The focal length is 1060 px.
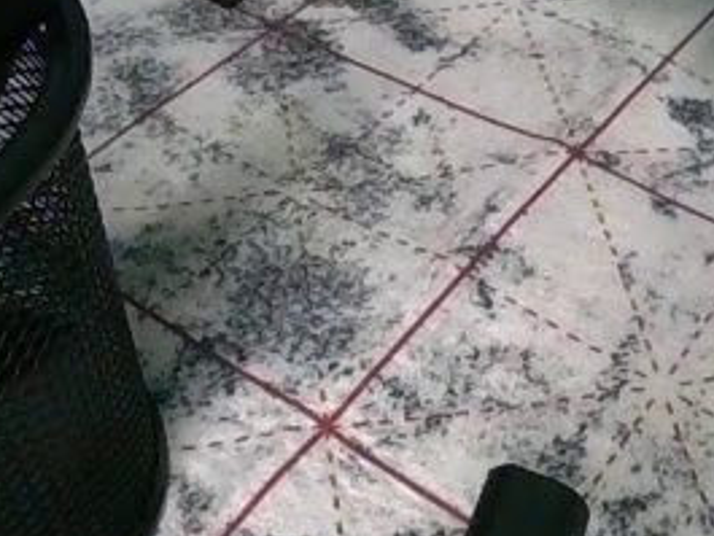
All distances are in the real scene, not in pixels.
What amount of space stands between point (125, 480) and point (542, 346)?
92 millimetres

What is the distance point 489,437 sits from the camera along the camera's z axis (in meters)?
0.210

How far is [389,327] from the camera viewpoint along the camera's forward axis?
230mm

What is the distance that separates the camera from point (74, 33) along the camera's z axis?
0.464ft

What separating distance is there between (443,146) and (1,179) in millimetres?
163

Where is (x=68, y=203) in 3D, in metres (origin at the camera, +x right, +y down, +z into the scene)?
(-0.039, -0.009, 0.146)

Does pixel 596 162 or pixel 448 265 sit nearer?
pixel 448 265

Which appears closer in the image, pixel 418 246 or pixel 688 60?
pixel 418 246

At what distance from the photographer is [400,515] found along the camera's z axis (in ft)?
0.653

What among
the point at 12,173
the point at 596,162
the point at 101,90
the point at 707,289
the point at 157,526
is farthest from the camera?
the point at 101,90

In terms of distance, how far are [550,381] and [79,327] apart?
104mm

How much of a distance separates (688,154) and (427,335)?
8.9 centimetres

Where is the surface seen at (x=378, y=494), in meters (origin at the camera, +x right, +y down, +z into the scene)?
(0.004, 0.044, 0.202)

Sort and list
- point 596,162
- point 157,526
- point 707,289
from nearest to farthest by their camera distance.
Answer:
point 157,526
point 707,289
point 596,162

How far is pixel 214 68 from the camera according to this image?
29.4cm

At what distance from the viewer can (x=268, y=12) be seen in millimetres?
312

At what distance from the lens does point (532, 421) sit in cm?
21.3

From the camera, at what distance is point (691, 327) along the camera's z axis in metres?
0.228

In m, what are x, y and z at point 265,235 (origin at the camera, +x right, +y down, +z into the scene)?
(-0.021, -0.007, 0.250)

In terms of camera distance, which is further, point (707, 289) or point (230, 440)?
point (707, 289)

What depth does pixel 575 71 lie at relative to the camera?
0.290 m

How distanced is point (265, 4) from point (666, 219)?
0.136 m

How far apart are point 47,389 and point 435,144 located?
142 millimetres
